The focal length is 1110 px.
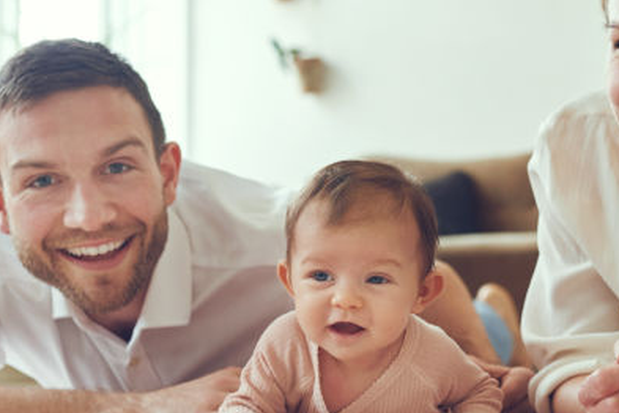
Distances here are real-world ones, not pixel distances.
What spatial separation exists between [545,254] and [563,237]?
49mm

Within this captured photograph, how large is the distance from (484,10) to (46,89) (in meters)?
3.48

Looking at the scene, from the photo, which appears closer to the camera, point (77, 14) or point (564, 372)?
point (564, 372)

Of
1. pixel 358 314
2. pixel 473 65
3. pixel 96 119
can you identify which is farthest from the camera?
pixel 473 65

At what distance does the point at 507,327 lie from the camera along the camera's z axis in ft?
7.99

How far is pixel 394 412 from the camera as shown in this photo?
4.70 ft

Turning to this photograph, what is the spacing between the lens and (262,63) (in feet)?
17.9

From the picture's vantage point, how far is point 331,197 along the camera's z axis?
1382 millimetres

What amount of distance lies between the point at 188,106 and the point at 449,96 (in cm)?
144

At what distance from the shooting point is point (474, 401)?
1456 millimetres

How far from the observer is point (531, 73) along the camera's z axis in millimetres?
4677

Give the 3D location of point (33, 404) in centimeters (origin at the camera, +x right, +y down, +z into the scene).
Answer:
(-37, 27, 151)

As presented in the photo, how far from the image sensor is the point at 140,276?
1.70 metres

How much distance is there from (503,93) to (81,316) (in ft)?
10.9

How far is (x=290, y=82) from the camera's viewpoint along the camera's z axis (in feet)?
17.6

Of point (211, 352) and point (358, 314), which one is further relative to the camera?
point (211, 352)

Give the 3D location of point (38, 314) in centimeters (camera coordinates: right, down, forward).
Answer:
(-43, 17, 178)

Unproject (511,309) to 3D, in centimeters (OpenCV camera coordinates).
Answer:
(47, 24, 257)

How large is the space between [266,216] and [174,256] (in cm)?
20

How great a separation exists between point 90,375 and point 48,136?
450 mm

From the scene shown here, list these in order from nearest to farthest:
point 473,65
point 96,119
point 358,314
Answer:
point 358,314 < point 96,119 < point 473,65

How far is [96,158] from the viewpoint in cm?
162
